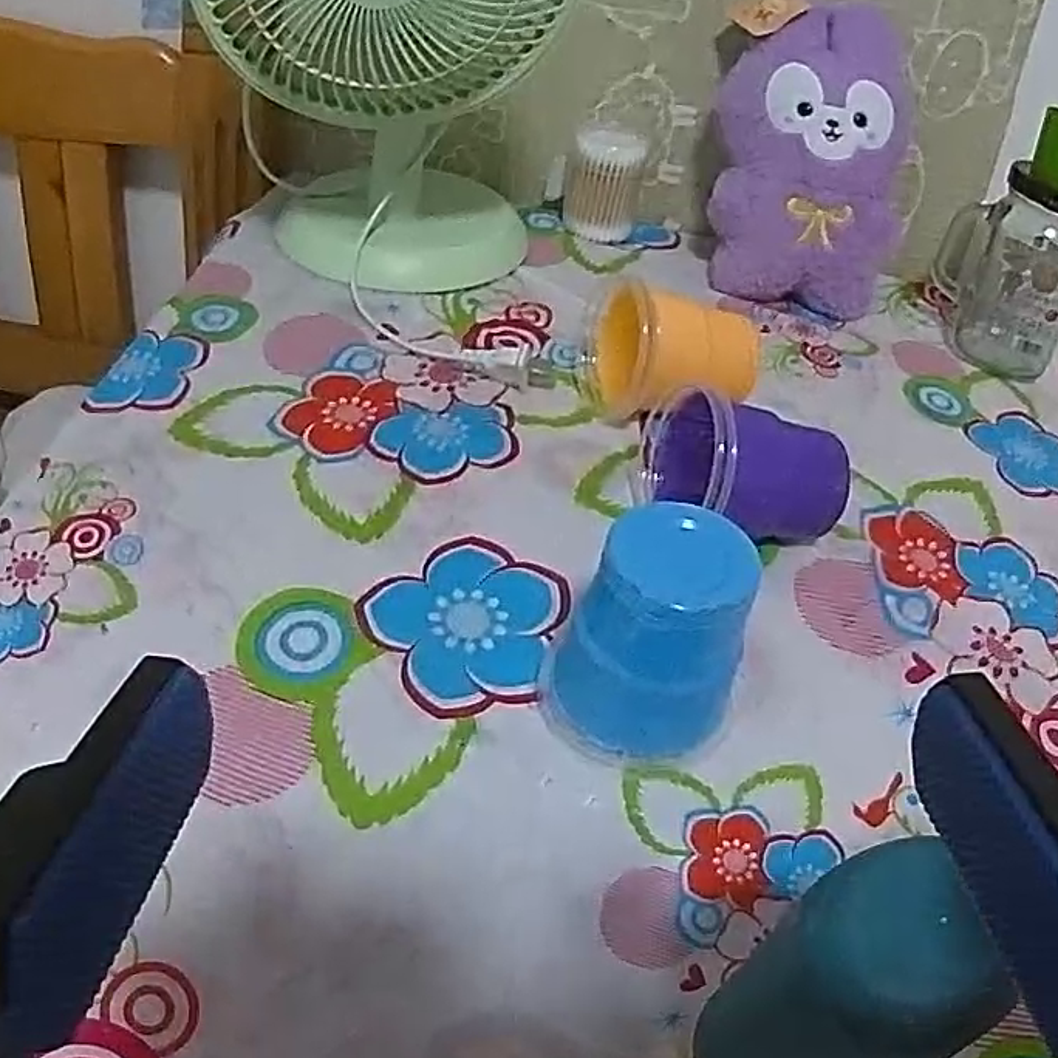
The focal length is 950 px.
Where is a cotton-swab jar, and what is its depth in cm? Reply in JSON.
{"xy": [610, 161], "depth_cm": 65.8}
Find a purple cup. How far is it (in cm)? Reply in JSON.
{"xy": [740, 461], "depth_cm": 38.7}
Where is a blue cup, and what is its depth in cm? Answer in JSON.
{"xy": [644, 664], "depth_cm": 30.3}
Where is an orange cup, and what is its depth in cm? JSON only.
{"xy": [662, 342], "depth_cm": 46.7}
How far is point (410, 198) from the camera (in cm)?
61.8
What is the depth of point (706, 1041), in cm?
22.4
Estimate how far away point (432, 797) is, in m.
0.304
